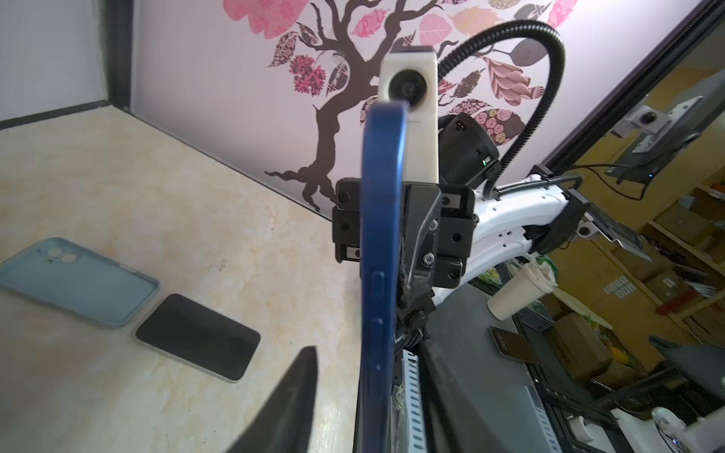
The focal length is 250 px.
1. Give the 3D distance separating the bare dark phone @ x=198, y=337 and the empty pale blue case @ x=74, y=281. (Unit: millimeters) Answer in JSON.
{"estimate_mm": 169}
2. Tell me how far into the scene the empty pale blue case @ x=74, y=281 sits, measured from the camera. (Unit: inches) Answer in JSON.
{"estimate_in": 13.1}
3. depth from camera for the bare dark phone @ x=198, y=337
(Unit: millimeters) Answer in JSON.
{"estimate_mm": 358}
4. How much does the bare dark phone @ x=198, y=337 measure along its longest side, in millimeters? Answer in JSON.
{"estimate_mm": 147}
